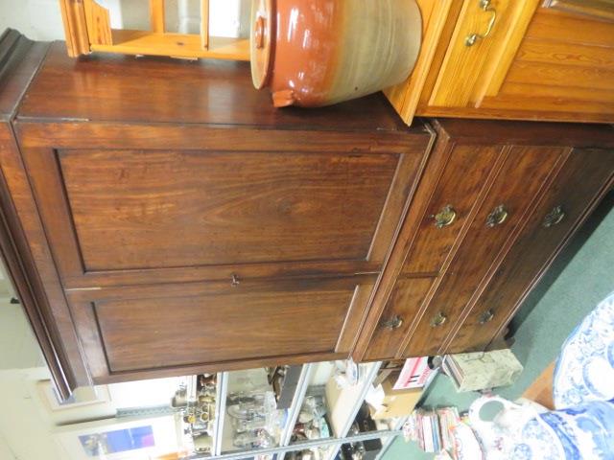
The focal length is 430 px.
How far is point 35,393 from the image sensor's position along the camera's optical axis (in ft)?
4.62

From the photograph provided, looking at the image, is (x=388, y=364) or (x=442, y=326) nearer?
(x=442, y=326)

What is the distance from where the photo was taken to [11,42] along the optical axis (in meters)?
0.70

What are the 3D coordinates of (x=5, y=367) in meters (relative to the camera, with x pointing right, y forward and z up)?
(-0.84, 1.20, -0.38)

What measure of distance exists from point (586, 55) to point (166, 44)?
0.67 m

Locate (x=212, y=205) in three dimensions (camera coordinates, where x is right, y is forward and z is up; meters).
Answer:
(-0.15, 0.70, 0.04)

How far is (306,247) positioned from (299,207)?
100mm

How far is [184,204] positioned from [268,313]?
35cm

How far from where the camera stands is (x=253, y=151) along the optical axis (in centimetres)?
65

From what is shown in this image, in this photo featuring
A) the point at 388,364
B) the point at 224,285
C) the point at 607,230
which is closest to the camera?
the point at 224,285

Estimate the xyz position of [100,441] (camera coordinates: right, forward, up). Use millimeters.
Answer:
(-830, 1735, -850)

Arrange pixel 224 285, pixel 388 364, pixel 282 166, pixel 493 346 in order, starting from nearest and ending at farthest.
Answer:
pixel 282 166, pixel 224 285, pixel 493 346, pixel 388 364

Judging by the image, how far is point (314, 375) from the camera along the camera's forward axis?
1921 mm

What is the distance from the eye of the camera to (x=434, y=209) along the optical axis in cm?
78

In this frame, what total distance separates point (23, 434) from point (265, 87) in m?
1.59

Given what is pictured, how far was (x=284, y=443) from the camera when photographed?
176cm

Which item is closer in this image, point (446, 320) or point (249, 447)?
point (446, 320)

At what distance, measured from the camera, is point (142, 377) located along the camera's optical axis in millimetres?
971

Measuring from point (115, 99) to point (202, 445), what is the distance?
1619mm

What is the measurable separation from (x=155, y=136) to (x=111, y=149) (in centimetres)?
7

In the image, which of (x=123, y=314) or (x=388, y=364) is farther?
(x=388, y=364)

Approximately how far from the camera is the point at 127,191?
65cm

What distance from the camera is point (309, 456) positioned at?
2.07 meters
